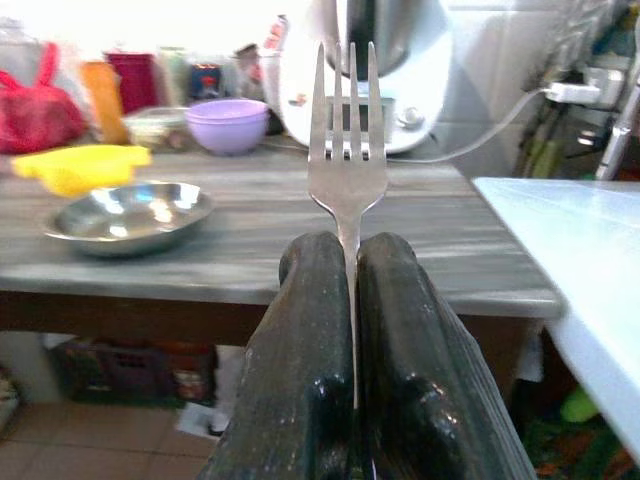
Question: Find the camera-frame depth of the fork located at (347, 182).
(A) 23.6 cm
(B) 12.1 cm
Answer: (B)

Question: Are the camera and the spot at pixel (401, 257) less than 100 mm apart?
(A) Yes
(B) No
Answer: (A)

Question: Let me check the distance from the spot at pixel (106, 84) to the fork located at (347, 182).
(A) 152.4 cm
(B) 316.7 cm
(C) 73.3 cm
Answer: (C)

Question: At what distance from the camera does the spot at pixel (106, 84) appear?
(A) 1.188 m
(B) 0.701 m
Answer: (B)

